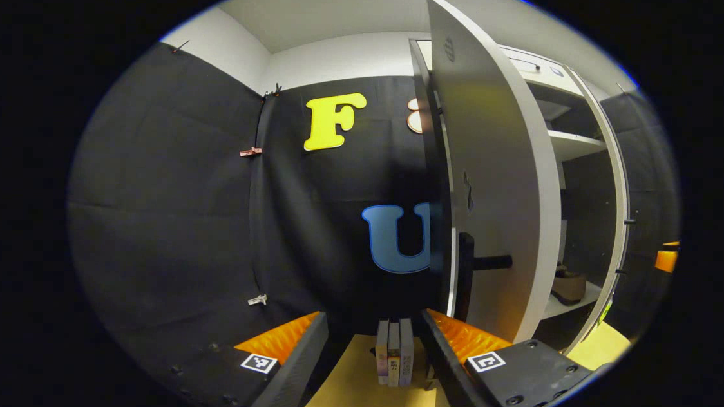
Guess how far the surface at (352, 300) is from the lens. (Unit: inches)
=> 34 in
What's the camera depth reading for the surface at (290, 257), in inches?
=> 34 in
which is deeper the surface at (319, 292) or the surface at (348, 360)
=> The surface at (319, 292)
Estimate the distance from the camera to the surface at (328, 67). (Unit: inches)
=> 36 in
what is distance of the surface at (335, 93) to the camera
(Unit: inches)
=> 35 in
